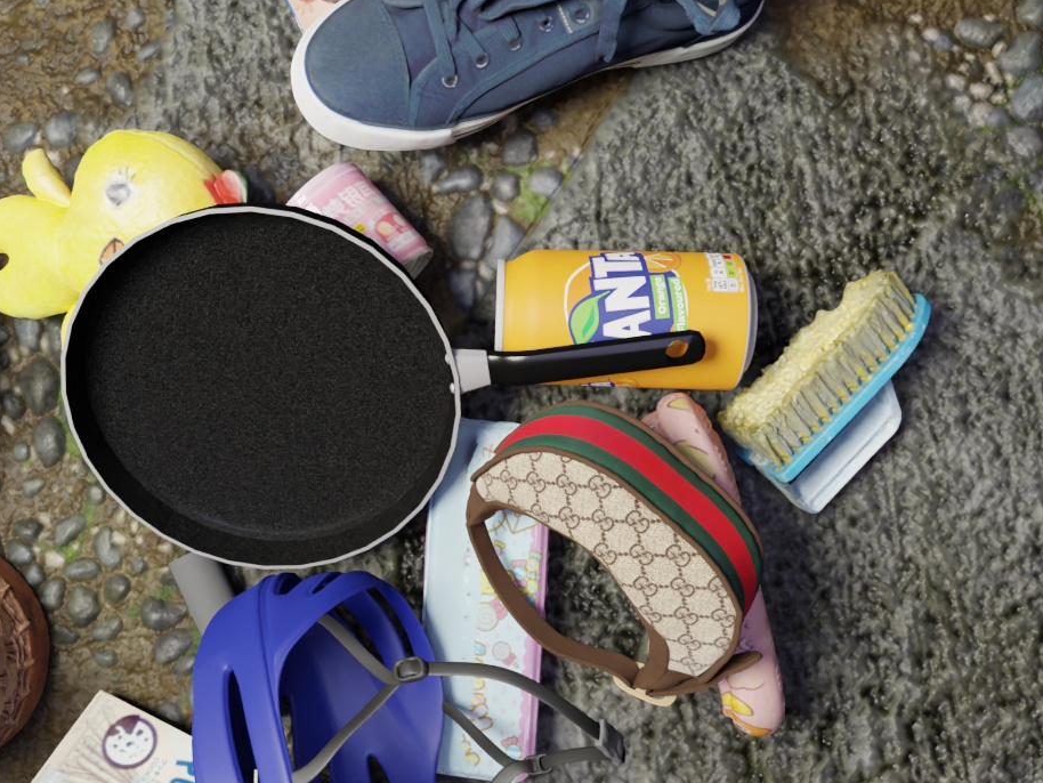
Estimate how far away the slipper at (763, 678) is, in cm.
59.8
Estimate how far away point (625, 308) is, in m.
0.570
